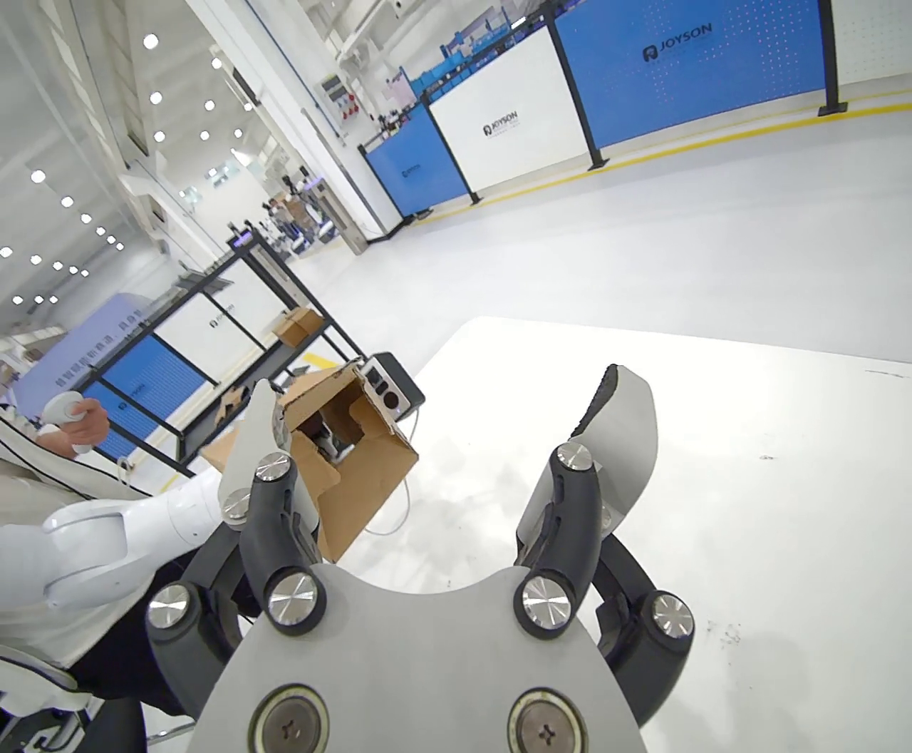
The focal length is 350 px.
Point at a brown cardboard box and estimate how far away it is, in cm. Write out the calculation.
Pixel: (302, 322)
Edges: (282, 341), (313, 310)
Size in the image = sqrt((313 - 282)^2 + (341 - 310)^2) = 44 px
True size: about 17.8 cm
Depth = focal length * true size / size in the image = 350 * 17.8 / 44 = 141.6 cm
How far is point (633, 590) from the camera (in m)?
0.07
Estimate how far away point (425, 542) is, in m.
0.46
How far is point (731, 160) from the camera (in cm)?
177.0
